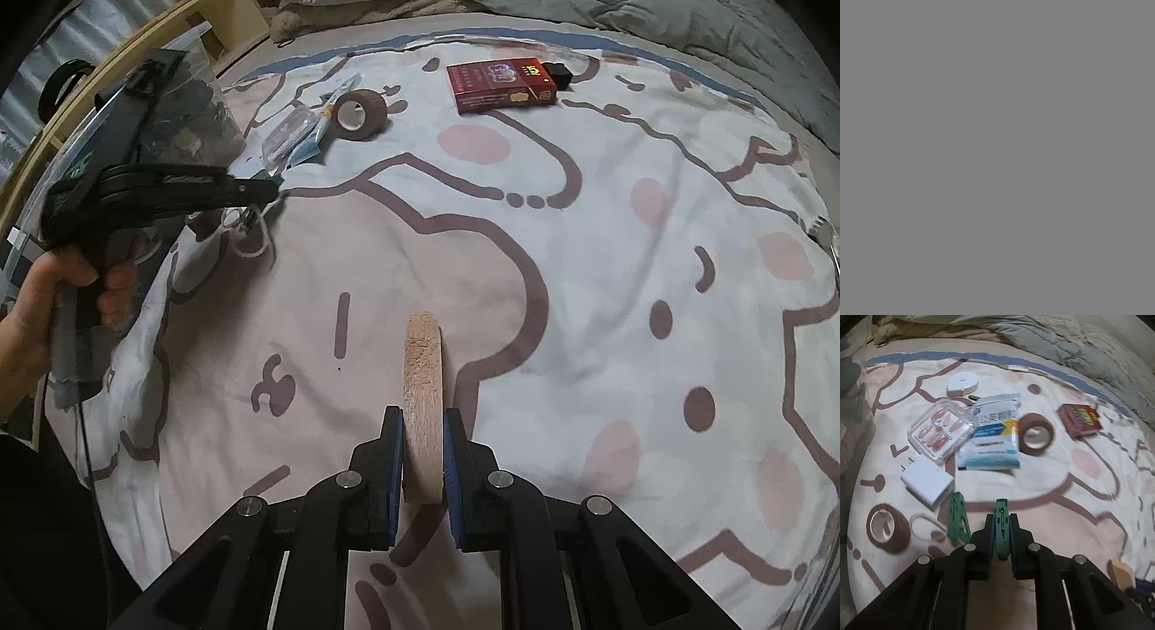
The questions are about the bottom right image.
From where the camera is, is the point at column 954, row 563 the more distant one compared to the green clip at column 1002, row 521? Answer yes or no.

No

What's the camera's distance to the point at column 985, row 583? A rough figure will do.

11 cm

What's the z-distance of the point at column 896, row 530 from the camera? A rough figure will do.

10 cm

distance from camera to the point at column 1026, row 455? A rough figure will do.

17 cm

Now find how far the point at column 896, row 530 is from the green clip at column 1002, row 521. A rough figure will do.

9 cm

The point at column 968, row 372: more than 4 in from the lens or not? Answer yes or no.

Yes

